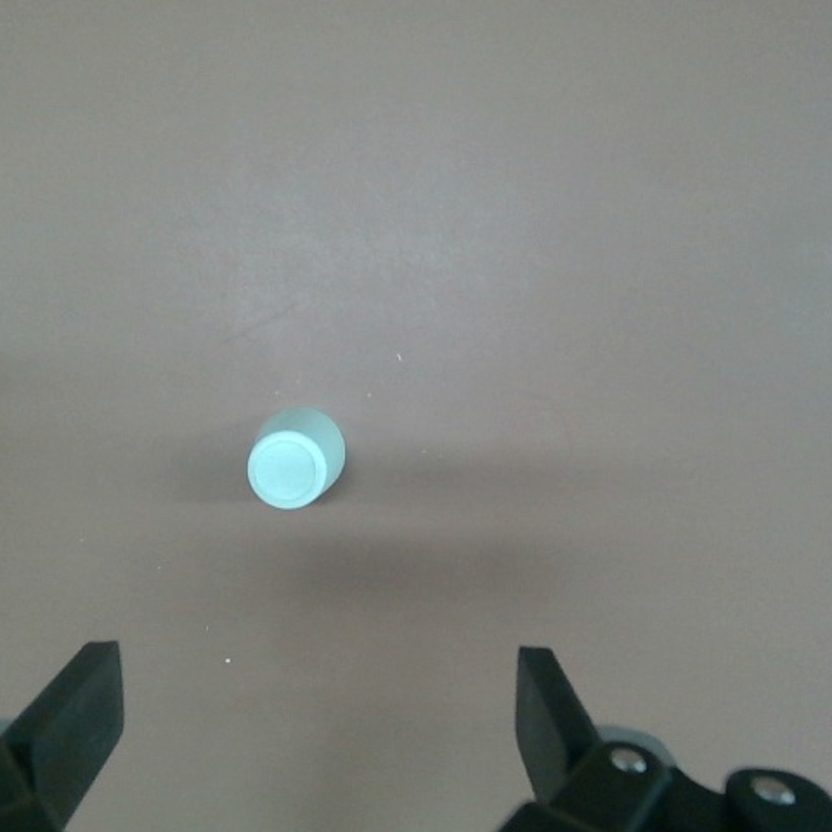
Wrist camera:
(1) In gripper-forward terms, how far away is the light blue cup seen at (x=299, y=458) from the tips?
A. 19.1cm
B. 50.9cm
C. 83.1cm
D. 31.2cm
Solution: D. 31.2cm
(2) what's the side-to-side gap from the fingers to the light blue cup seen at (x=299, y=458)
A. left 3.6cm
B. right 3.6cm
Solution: A. left 3.6cm
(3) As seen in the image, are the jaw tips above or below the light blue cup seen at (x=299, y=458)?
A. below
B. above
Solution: A. below
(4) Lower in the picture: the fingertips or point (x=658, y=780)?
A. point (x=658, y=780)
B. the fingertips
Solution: A. point (x=658, y=780)
